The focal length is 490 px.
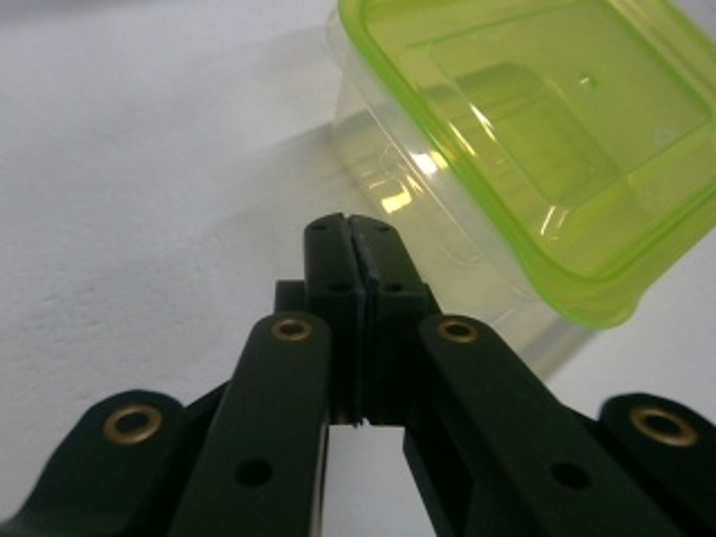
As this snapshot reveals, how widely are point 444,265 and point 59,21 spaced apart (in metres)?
0.148

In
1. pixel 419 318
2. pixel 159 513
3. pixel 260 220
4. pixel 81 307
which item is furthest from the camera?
pixel 260 220

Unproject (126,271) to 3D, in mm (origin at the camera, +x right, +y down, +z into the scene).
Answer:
(-61, 1, 123)

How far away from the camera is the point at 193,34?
0.165m

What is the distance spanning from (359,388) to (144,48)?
0.450 ft

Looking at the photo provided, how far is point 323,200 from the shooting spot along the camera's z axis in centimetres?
15.7

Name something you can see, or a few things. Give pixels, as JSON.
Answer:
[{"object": "container", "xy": [553, 144]}]

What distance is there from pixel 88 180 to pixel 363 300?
0.311 ft

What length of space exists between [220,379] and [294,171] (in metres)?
0.071

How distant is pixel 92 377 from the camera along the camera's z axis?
110mm

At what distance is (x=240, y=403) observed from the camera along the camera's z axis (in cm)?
5.9

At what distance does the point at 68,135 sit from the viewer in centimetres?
13.3

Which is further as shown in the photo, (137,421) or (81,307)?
(81,307)

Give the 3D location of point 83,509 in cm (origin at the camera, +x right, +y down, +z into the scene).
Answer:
(-2.8, 2.4, 4.6)

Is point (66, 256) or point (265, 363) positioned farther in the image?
point (66, 256)

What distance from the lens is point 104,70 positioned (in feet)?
0.479

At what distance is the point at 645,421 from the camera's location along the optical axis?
0.213 feet

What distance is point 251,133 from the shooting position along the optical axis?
15.7 centimetres
